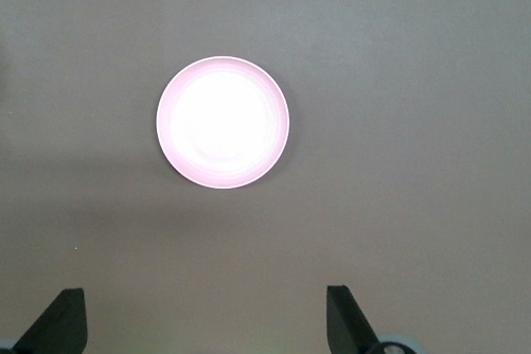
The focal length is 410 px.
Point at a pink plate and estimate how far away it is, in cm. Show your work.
Position in the image: (223, 119)
Edge pixels: (223, 56), (223, 188)
Size in pixels = 188 - 56 = 132 px
Real size ≈ 19.6 cm
Depth = focal length × real size / size in pixels = 410 × 19.6 / 132 = 60.9 cm
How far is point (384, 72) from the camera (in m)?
0.614
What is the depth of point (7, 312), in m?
0.679
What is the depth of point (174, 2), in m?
0.602
